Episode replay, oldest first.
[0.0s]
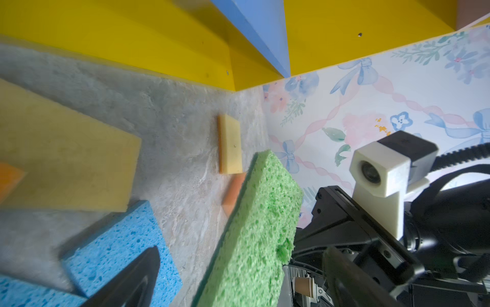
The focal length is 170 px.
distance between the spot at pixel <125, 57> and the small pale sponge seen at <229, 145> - 21.5 cm
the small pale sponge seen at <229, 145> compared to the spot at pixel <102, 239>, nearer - the spot at pixel <102, 239>
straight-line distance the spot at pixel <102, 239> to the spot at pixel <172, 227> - 9.1 cm
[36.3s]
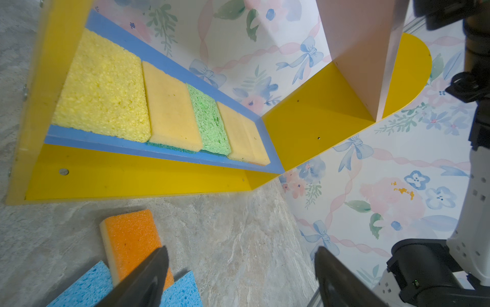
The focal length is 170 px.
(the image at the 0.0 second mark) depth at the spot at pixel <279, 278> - 13.6 cm
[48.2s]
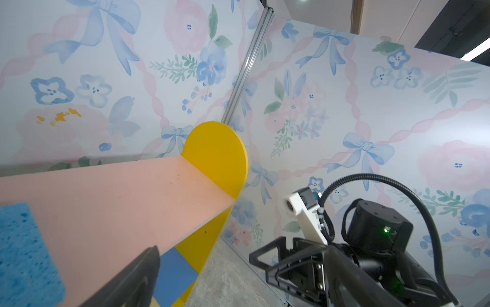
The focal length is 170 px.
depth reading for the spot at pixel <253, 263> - 30.3 cm
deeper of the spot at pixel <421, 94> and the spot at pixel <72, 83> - the spot at pixel <421, 94>
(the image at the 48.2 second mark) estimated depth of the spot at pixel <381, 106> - 55.0 cm
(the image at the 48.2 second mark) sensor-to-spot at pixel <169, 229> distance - 26.7 cm
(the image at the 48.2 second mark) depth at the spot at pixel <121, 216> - 24.9 cm
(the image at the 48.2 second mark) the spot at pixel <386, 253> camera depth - 25.6 cm
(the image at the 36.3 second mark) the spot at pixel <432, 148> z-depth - 60.2 cm
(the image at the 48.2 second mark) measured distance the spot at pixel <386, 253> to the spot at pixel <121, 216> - 39.5 cm
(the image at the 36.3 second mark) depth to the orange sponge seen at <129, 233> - 25.0 cm
